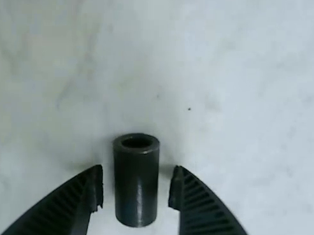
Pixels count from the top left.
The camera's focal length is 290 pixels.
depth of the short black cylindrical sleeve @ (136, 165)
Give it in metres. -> 0.108 m.
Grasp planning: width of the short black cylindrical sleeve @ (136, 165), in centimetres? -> 1.7 cm
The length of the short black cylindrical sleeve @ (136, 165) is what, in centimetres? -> close to 3.8 cm
